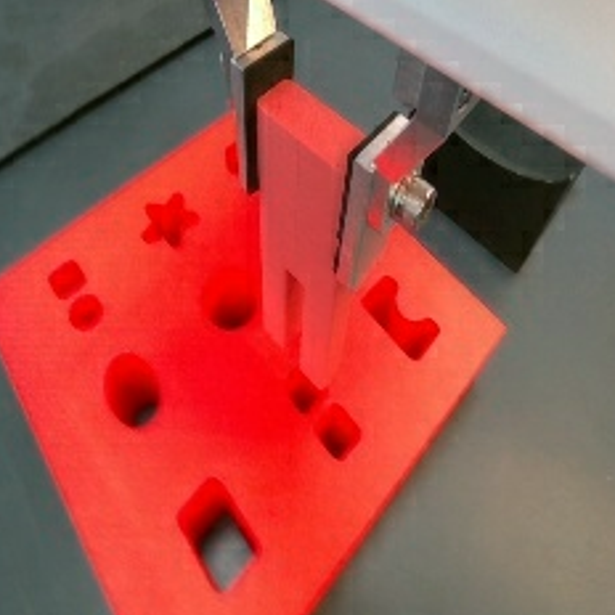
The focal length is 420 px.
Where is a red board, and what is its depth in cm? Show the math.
Pixel: (125, 433)
Edge pixels: (21, 261), (379, 512)
Size in pixels = √((379 - 21)² + (512 - 261)²) = 437 px
Actual size ≈ 24.2 cm
Distance from the camera = focal length × actual size / size in pixels = 420 × 24.2 / 437 = 23.3 cm
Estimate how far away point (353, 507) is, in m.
0.199
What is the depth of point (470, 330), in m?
0.243
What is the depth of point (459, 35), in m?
0.069
